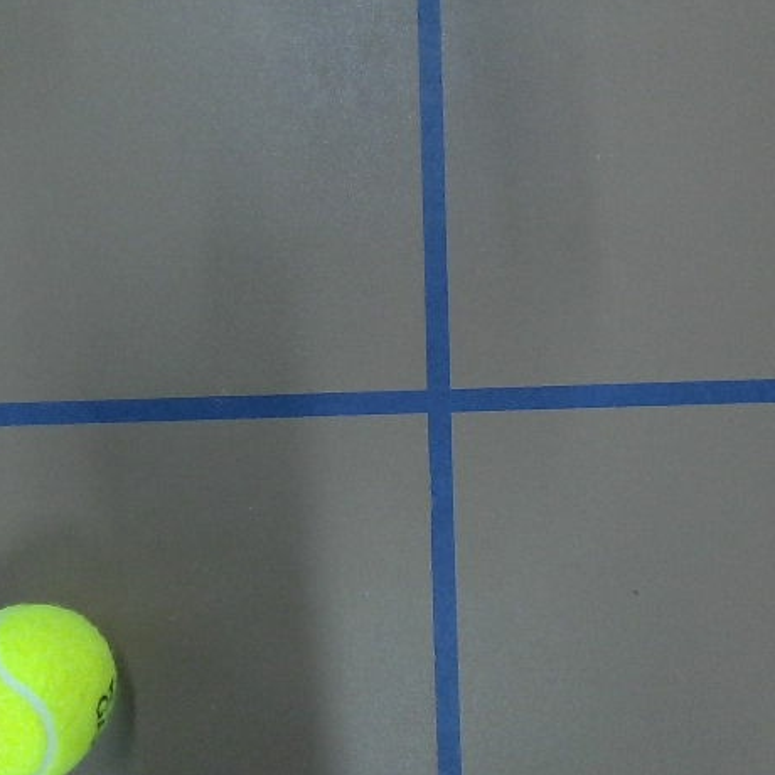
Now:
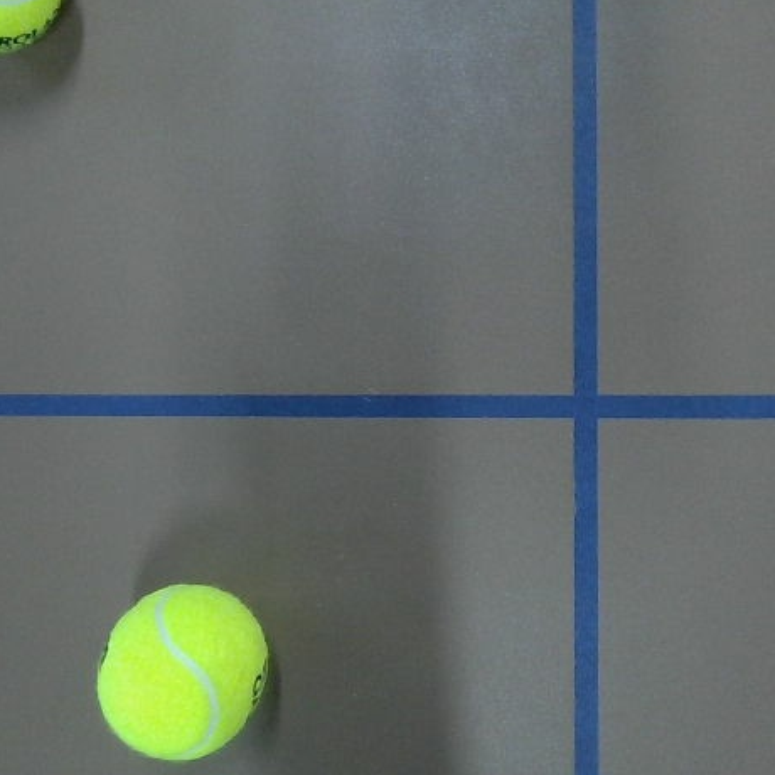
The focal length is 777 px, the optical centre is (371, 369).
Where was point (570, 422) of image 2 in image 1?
[424, 417]
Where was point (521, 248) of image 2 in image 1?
[372, 243]
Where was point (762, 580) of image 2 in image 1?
[612, 565]
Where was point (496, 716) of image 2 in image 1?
[358, 718]
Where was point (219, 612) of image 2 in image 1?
[58, 633]
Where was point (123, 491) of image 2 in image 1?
out of view
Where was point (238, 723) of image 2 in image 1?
[81, 749]
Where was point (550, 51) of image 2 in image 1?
[395, 44]
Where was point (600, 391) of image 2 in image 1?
[453, 385]
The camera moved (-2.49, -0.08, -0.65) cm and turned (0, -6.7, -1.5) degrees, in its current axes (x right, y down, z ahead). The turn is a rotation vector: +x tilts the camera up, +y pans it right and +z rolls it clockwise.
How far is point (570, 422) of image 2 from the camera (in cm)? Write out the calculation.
Match in image 1: (424, 417)
Lens distortion: small
Corrected for the turn = (424, 417) rotated by (0, 6.7, 1.5) degrees = (515, 420)
Shift in x = 515 - 570 = -55 px
Pixels from centre = 515 - 371 = 144 px
Depth = (focal length × move right - pixels from centre × move ahead) / shift = (777 × (-2.49) - 144 × (-0.65)) / (-55) = (-1934.73 - (-93.6)) / (-55) = -1841.13 / (-55) = 33.5 cm
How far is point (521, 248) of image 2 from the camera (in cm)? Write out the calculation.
Match in image 1: (372, 243)
Lens distortion: small
Corrected for the turn = (372, 243) rotated by (0, 6.7, 1.5) degrees = (467, 243)
Shift in x = 467 - 521 = -54 px
Pixels from centre = 467 - 371 = 96 px
Depth = (focal length × move right - pixels from centre × move ahead) / shift = (777 × (-2.49) - 96 × (-0.65)) / (-54) = (-1934.73 - (-62.4)) / (-54) = -1872.33 / (-54) = 34.7 cm
